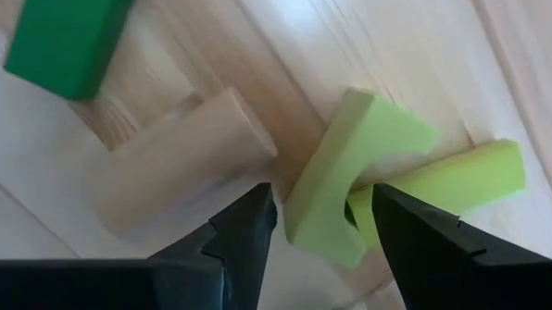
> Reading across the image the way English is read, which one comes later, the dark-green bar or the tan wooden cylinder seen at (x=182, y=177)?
the tan wooden cylinder
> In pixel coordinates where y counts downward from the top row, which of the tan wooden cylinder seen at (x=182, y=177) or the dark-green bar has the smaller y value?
the dark-green bar
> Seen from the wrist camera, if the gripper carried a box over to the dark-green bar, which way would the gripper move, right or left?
left
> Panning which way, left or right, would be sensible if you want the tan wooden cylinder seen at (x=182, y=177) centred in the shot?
left
